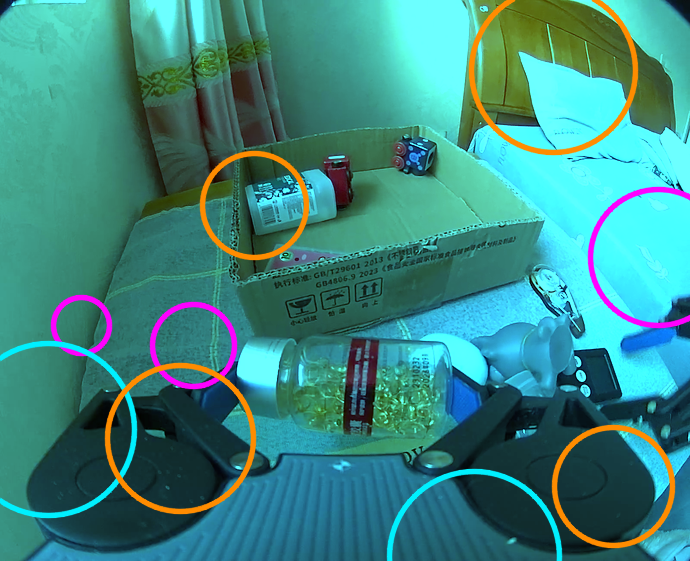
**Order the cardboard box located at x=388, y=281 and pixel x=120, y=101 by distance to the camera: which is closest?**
The cardboard box located at x=388, y=281

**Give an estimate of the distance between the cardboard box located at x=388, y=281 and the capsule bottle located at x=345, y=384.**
0.115 m

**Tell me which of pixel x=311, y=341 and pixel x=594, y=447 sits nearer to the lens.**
Pixel x=594, y=447

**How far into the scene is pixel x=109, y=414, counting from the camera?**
0.073 m

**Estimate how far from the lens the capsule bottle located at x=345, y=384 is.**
0.119 m

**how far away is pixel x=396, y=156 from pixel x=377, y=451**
0.350 m

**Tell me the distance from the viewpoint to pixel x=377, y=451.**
0.187 m

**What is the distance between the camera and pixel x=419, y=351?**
0.128 m

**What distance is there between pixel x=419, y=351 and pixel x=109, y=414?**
0.117 m

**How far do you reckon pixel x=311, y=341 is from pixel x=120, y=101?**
0.487 m

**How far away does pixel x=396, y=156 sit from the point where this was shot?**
0.393 m

